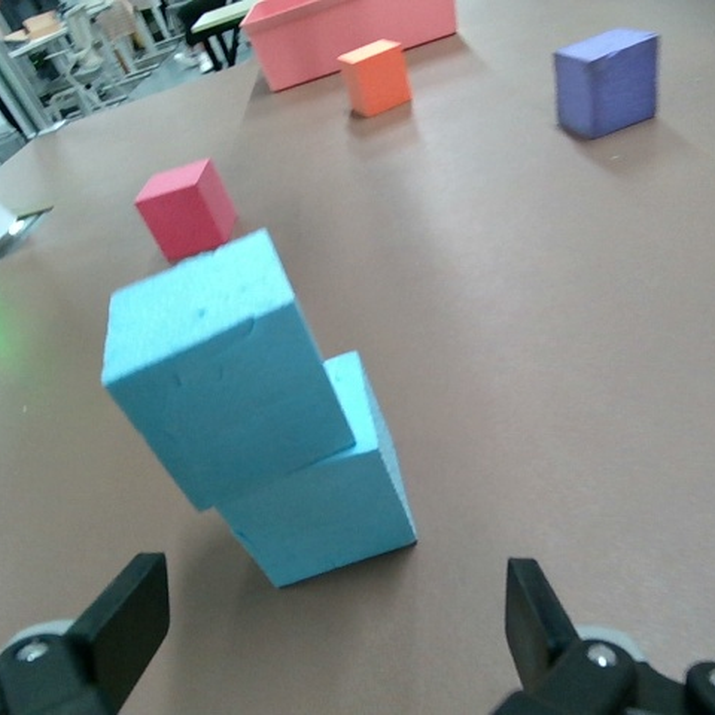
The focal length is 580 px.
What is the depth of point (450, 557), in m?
0.226
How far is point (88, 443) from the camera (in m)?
0.346
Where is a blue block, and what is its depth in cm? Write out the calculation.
Pixel: (607, 73)
Edge pixels: (606, 32), (606, 133)
Size in pixels = 133 - 32 = 101 px
True size ≈ 7.8 cm
Depth = focal length * true size / size in pixels = 580 * 7.8 / 101 = 44.8 cm
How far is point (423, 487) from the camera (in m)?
0.255
